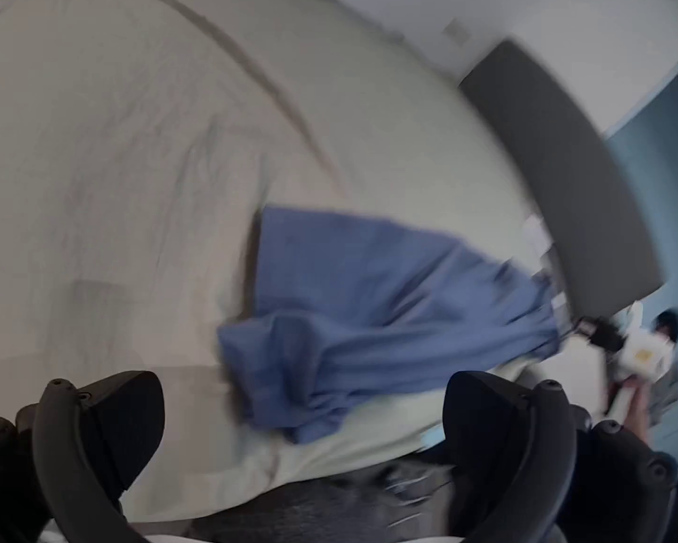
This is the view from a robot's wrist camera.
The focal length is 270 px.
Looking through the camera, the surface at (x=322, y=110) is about 28.4 cm away.
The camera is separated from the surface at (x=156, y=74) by 16.2 cm.
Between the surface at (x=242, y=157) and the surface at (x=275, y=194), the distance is 4.1 cm.
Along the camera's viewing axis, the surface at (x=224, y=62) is 21.8 cm out.
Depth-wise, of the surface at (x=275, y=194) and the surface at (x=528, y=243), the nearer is the surface at (x=275, y=194).
